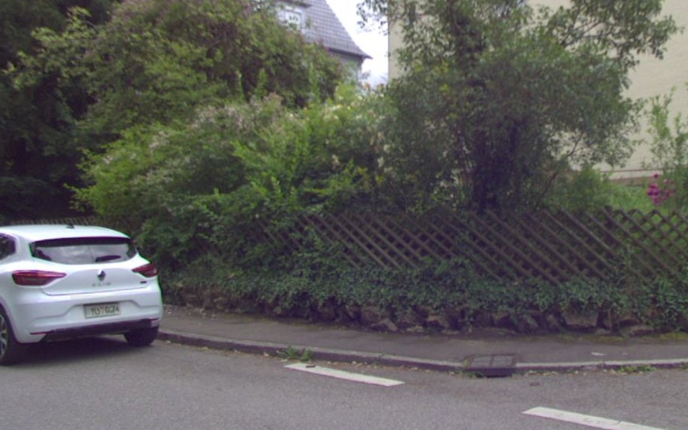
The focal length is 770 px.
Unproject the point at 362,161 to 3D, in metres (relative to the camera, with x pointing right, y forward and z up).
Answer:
(0.28, 10.60, 0.71)

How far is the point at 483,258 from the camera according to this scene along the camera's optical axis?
911cm

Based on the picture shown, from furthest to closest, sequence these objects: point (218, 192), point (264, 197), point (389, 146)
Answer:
point (218, 192) > point (264, 197) > point (389, 146)

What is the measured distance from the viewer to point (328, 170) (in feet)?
35.3

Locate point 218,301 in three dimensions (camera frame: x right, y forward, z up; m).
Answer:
(-1.78, 11.49, -1.23)

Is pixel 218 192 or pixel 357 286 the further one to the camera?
pixel 218 192

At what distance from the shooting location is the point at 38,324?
8.23 meters

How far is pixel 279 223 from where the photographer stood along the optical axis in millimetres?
10658

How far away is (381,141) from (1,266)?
15.8 feet

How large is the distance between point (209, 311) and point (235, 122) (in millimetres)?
3583

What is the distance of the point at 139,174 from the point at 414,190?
4427 millimetres

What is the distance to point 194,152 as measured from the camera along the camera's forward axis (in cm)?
1210

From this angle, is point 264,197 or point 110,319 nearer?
point 110,319

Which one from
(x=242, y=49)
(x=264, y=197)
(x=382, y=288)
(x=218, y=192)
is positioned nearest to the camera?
(x=382, y=288)

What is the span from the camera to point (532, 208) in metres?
10.4

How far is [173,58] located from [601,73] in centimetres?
776

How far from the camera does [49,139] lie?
1829 cm

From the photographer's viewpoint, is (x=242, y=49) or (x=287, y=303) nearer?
(x=287, y=303)

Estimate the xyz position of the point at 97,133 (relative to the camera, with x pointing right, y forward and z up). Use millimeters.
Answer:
(-5482, 18070, 1782)

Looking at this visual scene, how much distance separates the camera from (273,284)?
10435 mm

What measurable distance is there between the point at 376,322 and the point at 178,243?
4351mm

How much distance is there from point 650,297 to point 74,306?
6294 millimetres

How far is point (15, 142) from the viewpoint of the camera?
785 inches
